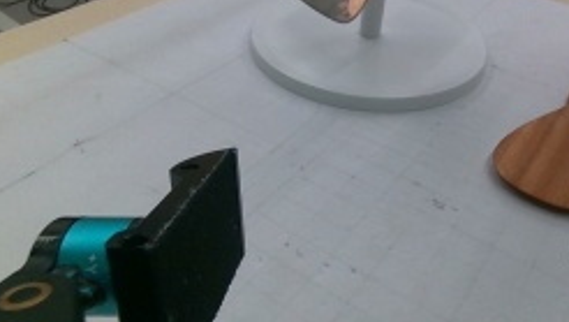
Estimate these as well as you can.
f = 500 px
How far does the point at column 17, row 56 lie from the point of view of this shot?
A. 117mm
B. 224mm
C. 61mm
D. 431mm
D
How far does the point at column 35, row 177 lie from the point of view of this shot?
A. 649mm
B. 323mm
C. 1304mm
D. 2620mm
B
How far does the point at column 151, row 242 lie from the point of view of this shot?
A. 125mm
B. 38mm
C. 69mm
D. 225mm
C
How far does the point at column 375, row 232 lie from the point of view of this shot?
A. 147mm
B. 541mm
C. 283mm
C
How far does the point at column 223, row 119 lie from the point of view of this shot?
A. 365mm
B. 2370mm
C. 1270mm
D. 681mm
A
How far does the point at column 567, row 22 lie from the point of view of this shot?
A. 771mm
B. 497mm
B
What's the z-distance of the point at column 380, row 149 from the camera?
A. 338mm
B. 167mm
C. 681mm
A
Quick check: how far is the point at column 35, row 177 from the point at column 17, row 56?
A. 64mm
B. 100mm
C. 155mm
C
